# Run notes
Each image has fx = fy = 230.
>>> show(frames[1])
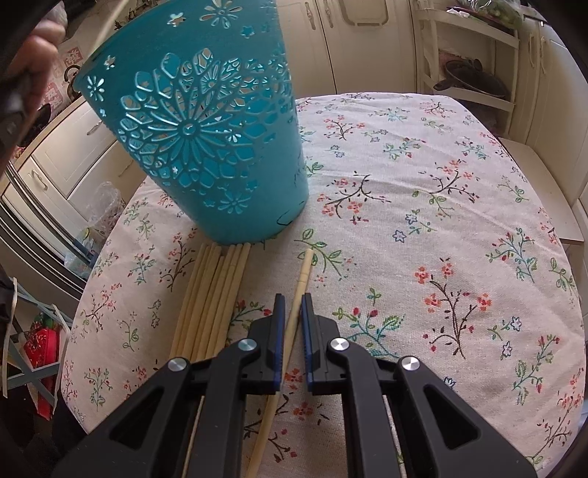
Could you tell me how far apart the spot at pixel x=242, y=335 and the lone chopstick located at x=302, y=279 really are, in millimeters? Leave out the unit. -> 50
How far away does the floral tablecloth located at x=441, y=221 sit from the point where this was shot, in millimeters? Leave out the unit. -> 135
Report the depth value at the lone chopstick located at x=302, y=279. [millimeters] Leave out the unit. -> 137
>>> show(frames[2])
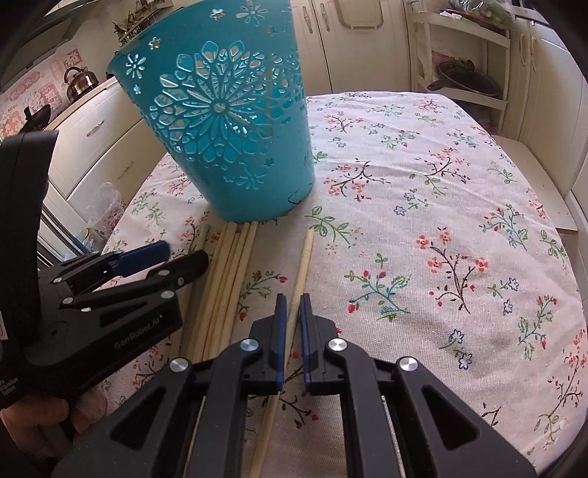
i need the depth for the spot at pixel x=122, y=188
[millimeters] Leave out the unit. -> 971
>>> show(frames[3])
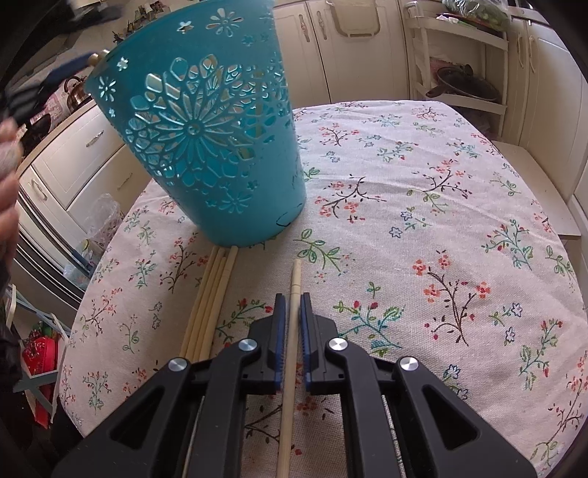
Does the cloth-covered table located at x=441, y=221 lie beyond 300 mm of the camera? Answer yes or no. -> no
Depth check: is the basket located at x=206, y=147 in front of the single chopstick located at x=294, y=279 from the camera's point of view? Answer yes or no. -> yes
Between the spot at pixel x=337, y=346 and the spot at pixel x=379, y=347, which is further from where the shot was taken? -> spot at pixel x=379, y=347
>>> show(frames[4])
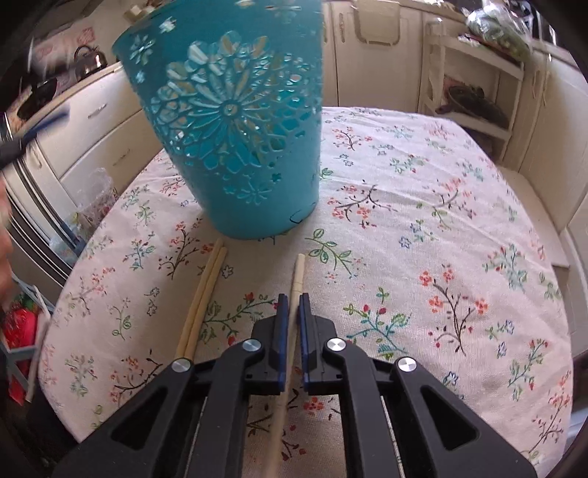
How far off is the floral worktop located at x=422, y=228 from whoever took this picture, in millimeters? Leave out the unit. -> 152
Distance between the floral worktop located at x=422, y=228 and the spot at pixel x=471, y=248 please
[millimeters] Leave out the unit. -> 44
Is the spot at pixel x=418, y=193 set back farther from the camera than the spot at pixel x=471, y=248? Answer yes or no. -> yes
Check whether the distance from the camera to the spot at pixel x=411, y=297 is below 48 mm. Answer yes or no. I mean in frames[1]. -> no
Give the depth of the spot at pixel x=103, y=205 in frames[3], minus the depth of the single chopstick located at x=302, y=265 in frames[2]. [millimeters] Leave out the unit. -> 553
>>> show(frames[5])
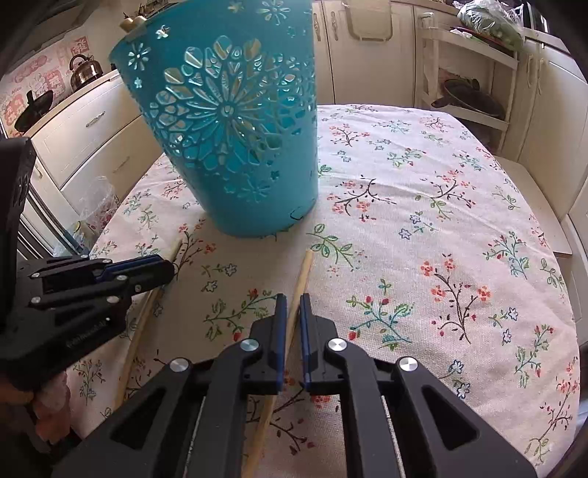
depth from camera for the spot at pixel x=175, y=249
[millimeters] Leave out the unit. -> 174
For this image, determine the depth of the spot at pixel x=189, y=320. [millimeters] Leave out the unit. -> 132
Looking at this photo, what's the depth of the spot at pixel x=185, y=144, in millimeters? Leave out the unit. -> 100
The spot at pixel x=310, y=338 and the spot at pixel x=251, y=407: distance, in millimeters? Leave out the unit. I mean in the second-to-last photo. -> 55
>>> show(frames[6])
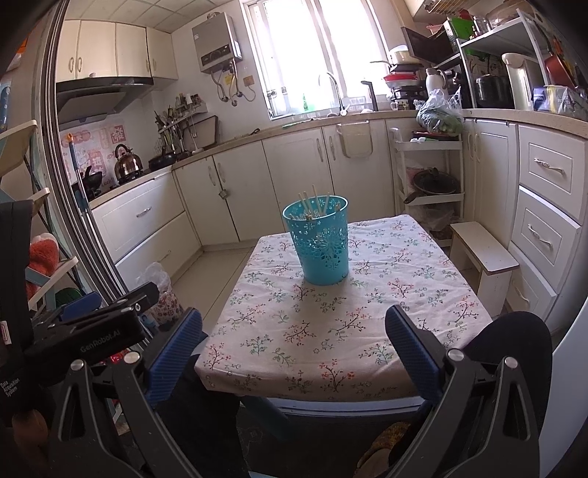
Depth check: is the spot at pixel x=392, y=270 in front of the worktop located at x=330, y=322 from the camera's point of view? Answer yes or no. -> no
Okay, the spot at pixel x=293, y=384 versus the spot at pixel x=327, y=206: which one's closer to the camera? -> spot at pixel x=293, y=384
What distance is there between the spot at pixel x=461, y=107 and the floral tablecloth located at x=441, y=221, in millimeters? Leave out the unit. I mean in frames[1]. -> 245
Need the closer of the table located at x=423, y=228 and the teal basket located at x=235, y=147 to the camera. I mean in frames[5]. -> teal basket
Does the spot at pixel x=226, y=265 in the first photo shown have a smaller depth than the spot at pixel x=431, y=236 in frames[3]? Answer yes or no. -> no
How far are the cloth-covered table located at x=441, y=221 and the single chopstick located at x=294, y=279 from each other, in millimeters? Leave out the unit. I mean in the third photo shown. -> 112
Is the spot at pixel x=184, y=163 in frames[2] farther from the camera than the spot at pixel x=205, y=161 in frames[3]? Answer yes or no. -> yes
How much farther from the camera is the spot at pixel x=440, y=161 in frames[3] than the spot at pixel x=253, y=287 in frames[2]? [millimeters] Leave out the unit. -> 31
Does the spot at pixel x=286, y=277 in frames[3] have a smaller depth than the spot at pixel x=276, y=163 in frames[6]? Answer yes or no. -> yes
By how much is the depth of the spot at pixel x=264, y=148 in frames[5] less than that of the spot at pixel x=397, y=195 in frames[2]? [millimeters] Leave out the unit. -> 49
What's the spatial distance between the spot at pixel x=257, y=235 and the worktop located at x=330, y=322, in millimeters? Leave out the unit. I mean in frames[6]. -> 1285
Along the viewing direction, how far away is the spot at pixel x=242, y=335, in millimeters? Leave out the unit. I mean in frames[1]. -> 126
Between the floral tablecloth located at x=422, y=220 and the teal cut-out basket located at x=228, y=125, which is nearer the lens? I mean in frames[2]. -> teal cut-out basket
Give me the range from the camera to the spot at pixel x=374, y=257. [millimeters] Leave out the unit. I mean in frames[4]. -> 143
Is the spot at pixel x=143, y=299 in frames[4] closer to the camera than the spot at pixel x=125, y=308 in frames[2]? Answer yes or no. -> no
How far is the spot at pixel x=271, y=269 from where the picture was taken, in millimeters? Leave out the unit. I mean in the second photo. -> 149
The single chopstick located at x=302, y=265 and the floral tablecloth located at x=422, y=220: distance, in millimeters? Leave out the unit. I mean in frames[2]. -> 91
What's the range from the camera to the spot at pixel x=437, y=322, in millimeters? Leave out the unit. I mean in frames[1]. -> 100
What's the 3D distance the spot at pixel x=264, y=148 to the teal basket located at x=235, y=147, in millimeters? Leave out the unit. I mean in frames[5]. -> 16
